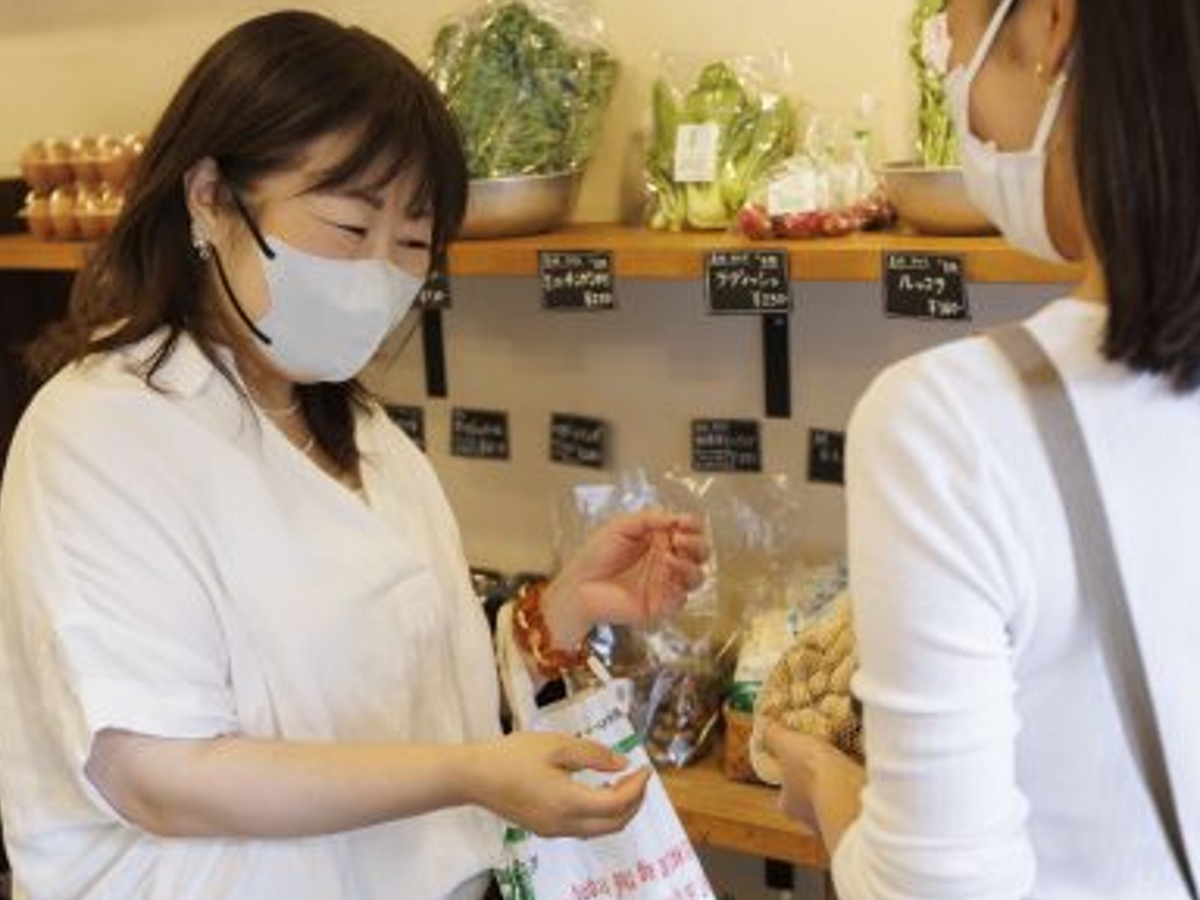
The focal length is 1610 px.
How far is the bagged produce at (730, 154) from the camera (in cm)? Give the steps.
Edge pixels: (720, 59), (720, 230)
True size ≈ 21.8 cm
Size in the image = 230 − 59 = 171 px
Depth = focal length × true size ÷ size in the image = 1610 × 21.8 ÷ 171 = 205.3 cm
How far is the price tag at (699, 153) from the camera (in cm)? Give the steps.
Edge pixels: (696, 123), (696, 184)
True size ≈ 7.6 cm
Size in the image = 184 − 123 = 61 px
Depth = focal length × true size ÷ size in the image = 1610 × 7.6 ÷ 61 = 200.6 cm
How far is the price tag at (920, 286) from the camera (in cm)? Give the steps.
Edge pixels: (881, 286), (967, 286)
True size ≈ 9.2 cm
Size in the image = 967 − 881 = 86 px
Depth = focal length × true size ÷ size in the image = 1610 × 9.2 ÷ 86 = 172.2 cm
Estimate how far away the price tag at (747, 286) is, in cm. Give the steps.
Edge pixels: (704, 281), (790, 281)
True size ≈ 9.9 cm
Size in the image = 790 − 704 = 86 px
Depth = focal length × true size ÷ size in the image = 1610 × 9.9 ÷ 86 = 185.3 cm
